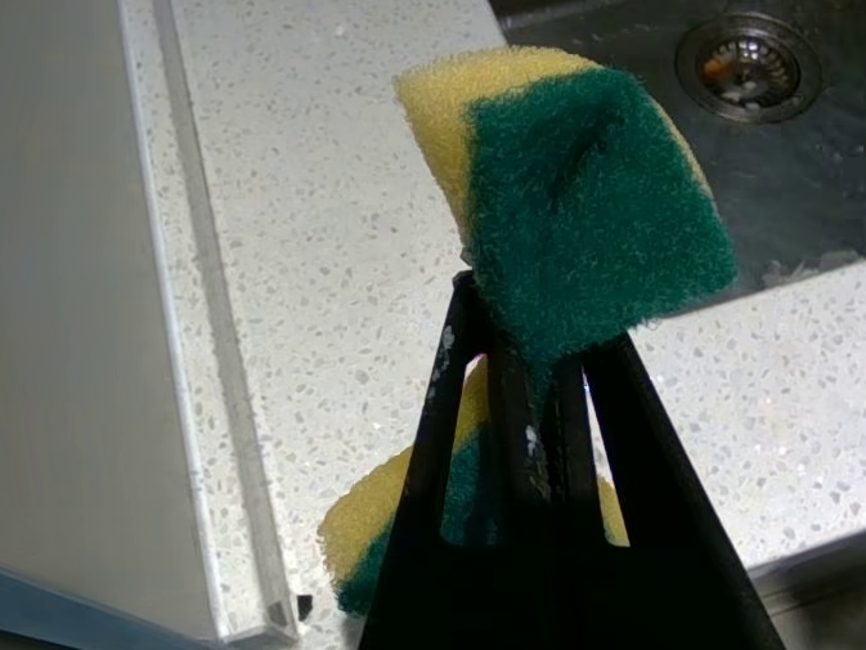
**After a pan to centre the drain that goes twice as far as needed, on which side of centre does the drain end up, right or left? Return JSON.**
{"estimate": "left"}

**To hide the drain, which half of the photo should you cover, the left or right? Return JSON.**
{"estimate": "right"}

